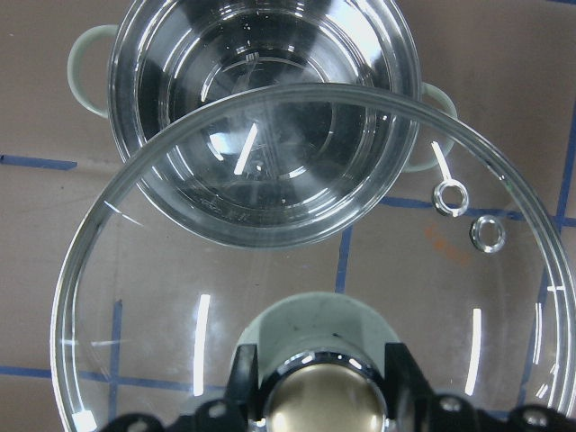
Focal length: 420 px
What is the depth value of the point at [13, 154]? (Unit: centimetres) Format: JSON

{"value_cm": 44.7}

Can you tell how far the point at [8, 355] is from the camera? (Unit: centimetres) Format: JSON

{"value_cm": 47.0}

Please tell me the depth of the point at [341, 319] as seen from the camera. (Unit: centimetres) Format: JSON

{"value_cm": 15.5}

